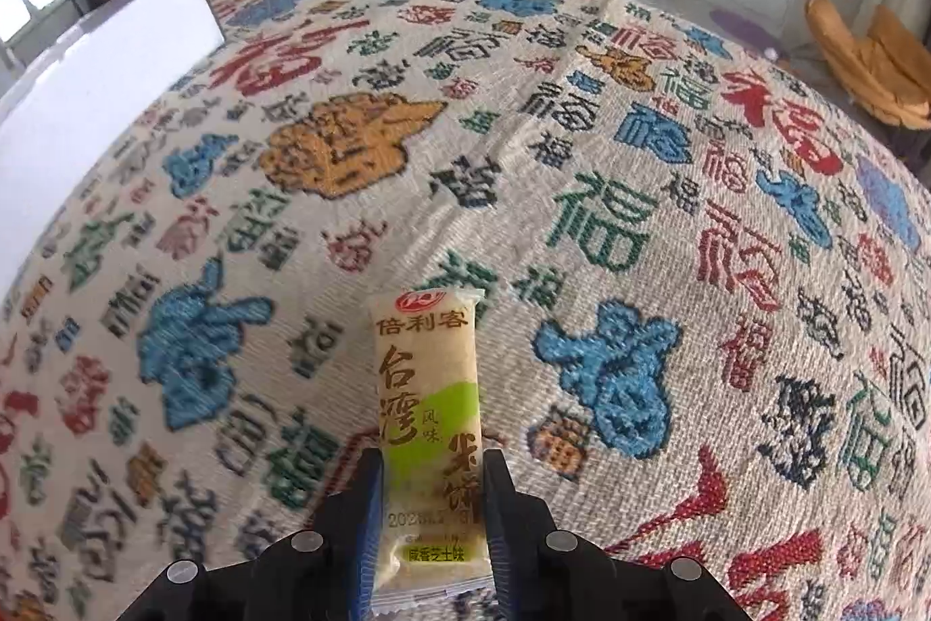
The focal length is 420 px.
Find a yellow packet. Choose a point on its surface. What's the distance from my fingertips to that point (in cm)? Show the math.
Where the fingertips would meet: pixel (430, 469), depth ≈ 12.9 cm
Yellow packet: pixel (434, 552), depth ≈ 11.0 cm
Forward = object depth - fingertip depth = 11.0 - 12.9 = -1.9 cm
Right of the fingertips ≈ 0.1 cm
Down from the fingertips ≈ 2.0 cm
Total distance = √(forward² + right² + down²) = √((-1.9)² + 0.1² + 2.0²) = 2.8 cm
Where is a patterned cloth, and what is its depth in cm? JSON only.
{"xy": [727, 320], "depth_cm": 13.9}
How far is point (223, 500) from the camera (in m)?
0.136
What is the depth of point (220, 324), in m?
0.164
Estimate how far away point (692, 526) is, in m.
0.116
